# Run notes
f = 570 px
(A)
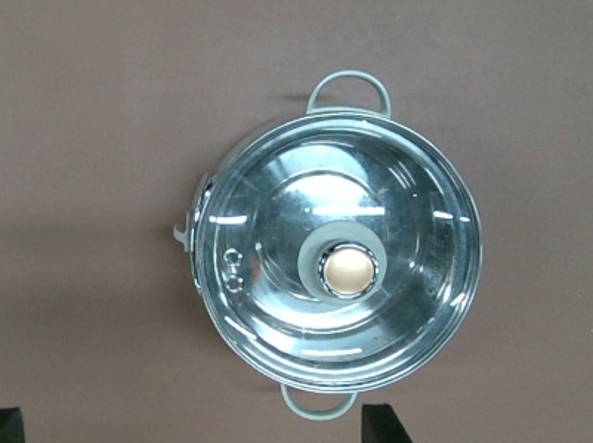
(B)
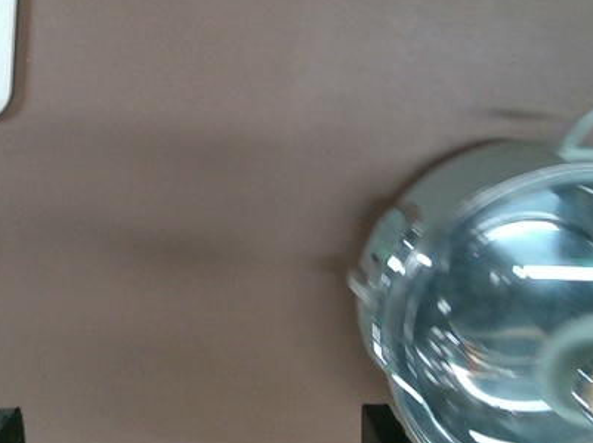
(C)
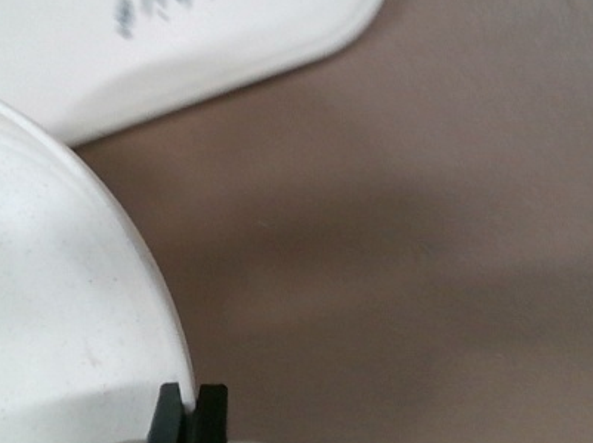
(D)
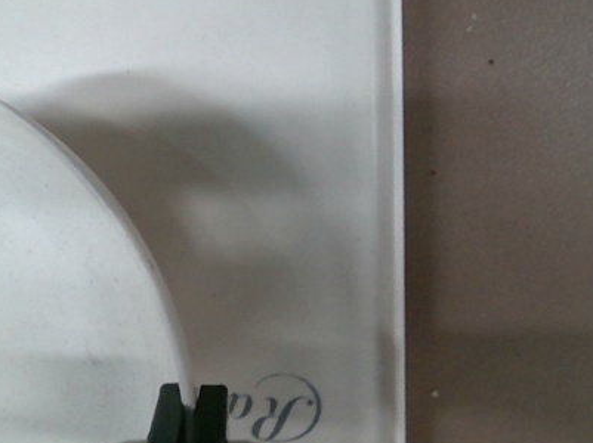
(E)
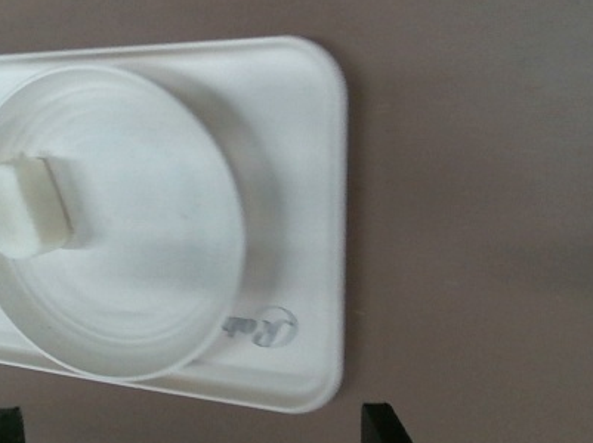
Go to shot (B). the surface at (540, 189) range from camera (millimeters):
381
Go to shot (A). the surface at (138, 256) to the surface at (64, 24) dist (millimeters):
254
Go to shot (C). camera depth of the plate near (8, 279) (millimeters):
169
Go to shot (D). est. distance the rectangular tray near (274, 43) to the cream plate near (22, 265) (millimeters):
106
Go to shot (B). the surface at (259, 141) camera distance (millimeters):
492
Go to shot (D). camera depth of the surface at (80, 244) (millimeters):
163
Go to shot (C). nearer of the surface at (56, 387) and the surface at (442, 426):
surface at (56, 387)
